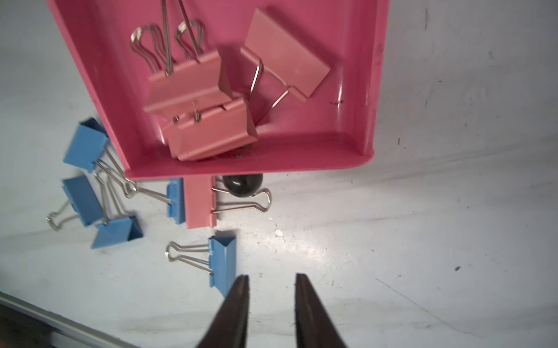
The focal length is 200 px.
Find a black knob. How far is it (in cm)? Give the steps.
Position in the image: (243, 185)
Edges: (225, 186), (261, 184)
Apparent span = sqrt((261 - 225)^2 + (186 - 184)^2) = 36 px
Actual span ≈ 2.7 cm
Depth = focal length * actual span / apparent span = 200 * 2.7 / 36 = 15.0 cm
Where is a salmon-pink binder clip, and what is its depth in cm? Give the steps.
Position in the image: (219, 129)
Edges: (202, 112), (216, 154)
Apparent span = sqrt((216 - 202)^2 + (154 - 112)^2) = 44 px
Actual span ≈ 3.0 cm
Depth = focal length * actual span / apparent span = 200 * 3.0 / 44 = 13.6 cm
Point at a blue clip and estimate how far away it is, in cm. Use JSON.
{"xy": [90, 140], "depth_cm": 19.6}
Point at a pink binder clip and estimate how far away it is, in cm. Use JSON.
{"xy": [190, 87], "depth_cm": 12.4}
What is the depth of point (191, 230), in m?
0.208
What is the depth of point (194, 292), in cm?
21.7
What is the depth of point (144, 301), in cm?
22.9
